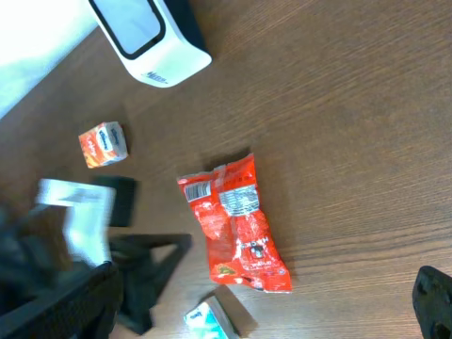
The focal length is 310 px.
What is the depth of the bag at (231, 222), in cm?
38.1
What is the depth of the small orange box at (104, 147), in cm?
44.2
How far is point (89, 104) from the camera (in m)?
0.49
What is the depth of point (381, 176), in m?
0.30
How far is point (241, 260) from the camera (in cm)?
36.4
